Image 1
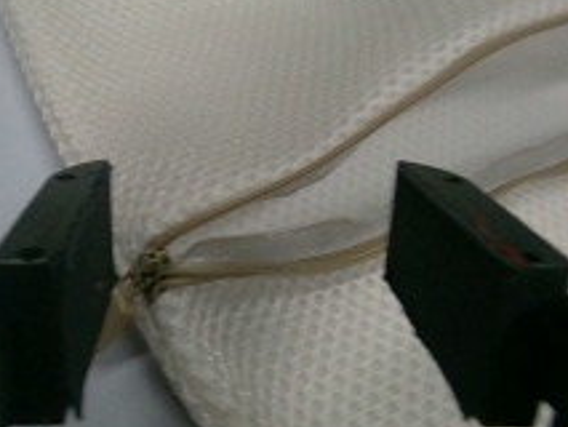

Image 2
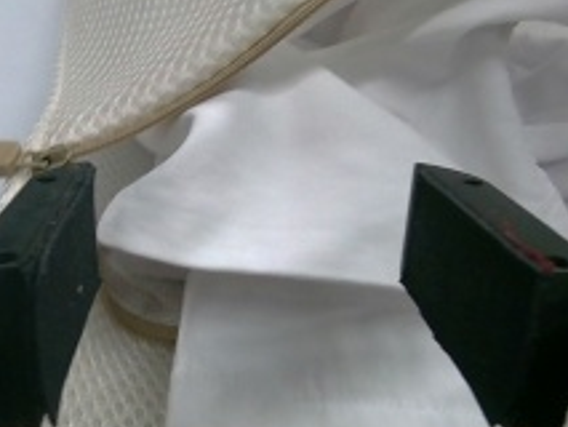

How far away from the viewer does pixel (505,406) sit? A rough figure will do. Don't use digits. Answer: Three inches.
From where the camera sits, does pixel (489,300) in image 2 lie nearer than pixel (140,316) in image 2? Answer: Yep.
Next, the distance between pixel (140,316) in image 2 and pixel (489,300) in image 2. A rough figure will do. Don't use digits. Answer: Four inches.
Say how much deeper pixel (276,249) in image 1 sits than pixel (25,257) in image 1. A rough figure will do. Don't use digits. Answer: Three inches.
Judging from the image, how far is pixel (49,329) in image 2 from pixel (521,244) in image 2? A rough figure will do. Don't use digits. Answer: Two inches.
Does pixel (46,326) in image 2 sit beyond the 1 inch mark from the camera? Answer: Yep.
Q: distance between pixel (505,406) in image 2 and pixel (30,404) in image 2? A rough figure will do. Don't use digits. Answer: Two inches.
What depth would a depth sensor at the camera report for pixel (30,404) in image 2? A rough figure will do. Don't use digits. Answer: Three inches.
